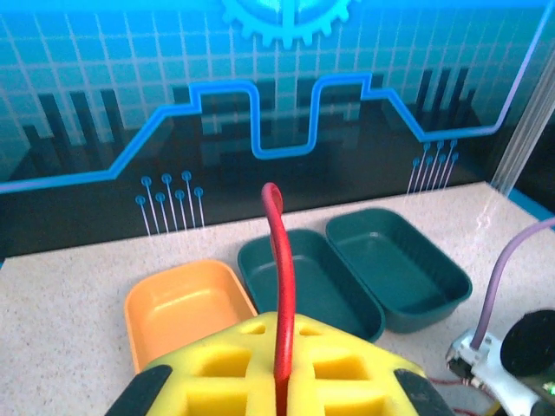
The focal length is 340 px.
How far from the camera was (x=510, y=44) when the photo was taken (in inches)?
26.53

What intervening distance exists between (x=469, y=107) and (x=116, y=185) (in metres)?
0.75

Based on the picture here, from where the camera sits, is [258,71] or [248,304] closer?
[248,304]

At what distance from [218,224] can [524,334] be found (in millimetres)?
572

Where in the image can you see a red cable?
(279, 260)

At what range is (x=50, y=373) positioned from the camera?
459mm

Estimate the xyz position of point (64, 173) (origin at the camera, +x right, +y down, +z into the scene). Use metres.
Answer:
(-0.366, -0.058, 0.575)

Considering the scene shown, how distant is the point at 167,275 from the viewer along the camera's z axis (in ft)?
1.72

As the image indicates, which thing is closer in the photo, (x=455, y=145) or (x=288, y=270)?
(x=288, y=270)

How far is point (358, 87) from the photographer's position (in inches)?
25.18

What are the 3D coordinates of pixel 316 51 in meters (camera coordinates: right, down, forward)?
(0.068, -0.269, 0.580)

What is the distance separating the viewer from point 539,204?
0.82 m

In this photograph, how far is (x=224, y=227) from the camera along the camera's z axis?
0.72 metres

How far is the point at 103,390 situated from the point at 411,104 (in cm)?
72.7

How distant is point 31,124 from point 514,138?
101.2cm

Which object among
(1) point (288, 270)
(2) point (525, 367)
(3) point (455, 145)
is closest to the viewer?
(1) point (288, 270)

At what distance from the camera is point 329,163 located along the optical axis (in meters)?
0.72

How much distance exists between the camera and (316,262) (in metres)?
0.62
